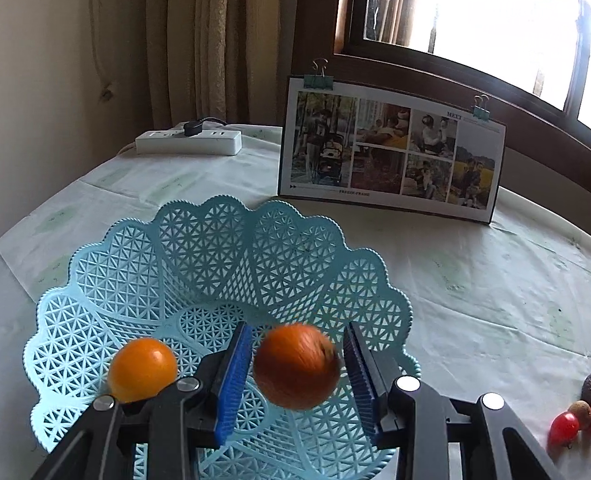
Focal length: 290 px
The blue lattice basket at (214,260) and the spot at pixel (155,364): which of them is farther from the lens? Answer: The blue lattice basket at (214,260), by depth.
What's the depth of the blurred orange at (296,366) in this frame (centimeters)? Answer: 9.4 centimeters from the camera.
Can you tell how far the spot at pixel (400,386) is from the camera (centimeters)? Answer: Approximately 7.0 centimeters.
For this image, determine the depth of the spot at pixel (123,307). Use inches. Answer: 6.8 inches or so.
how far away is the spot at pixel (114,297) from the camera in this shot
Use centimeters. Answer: Maybe 17.1 centimeters.
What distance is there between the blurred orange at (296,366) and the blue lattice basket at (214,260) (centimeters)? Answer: Just about 14.0 centimeters.
